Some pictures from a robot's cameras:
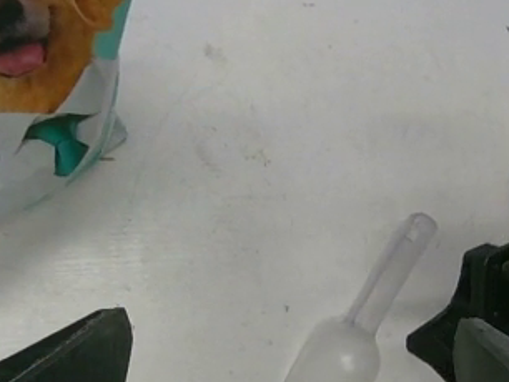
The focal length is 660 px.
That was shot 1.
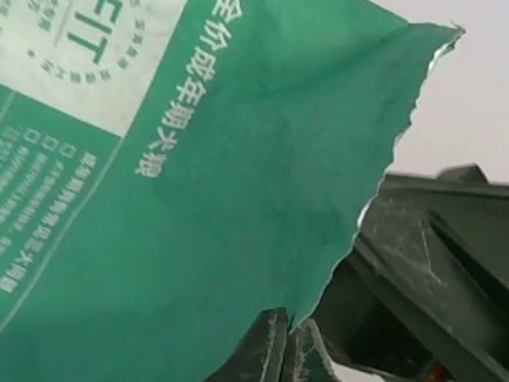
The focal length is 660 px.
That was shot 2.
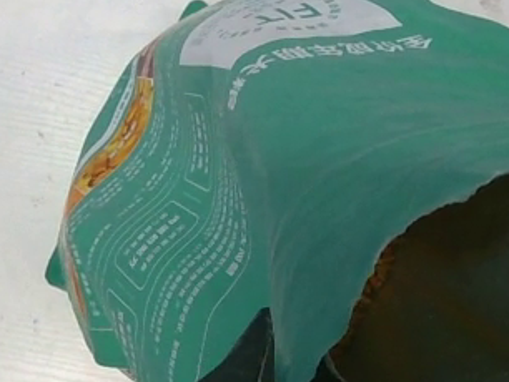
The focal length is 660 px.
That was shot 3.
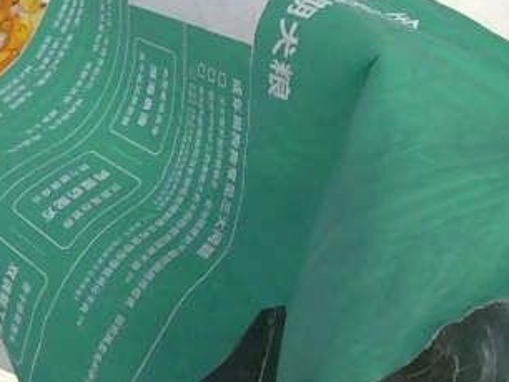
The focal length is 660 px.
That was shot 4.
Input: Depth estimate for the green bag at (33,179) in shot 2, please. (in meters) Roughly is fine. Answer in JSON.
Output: {"answer_m": 0.19}
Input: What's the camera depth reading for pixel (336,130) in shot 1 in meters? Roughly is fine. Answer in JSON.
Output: {"answer_m": 0.58}
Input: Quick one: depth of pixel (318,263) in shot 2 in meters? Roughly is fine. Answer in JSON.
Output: {"answer_m": 0.15}
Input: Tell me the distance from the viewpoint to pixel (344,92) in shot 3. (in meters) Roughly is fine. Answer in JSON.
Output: {"answer_m": 0.13}
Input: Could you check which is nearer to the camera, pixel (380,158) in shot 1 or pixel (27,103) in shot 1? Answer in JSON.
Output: {"answer": "pixel (27,103) in shot 1"}
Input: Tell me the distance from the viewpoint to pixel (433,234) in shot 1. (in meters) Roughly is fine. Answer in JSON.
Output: {"answer_m": 0.58}
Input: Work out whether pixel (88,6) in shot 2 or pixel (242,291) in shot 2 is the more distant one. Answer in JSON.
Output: {"answer": "pixel (88,6) in shot 2"}
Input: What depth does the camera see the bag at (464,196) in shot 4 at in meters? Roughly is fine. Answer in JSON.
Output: {"answer_m": 0.11}
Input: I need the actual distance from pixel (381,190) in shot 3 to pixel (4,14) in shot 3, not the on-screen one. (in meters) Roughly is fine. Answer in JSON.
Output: {"answer_m": 0.43}
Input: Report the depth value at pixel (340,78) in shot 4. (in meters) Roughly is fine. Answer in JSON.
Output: {"answer_m": 0.13}
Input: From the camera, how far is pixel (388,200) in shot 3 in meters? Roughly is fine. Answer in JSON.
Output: {"answer_m": 0.10}
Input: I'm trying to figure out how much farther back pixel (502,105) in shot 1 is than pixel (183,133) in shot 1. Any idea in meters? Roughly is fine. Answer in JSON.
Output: {"answer_m": 0.09}
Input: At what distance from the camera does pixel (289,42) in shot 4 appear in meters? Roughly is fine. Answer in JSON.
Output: {"answer_m": 0.14}
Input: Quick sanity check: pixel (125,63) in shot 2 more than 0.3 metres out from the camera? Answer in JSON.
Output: {"answer": false}
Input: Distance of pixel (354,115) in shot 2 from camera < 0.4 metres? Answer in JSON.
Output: {"answer": true}
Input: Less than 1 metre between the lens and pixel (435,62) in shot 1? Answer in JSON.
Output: {"answer": true}
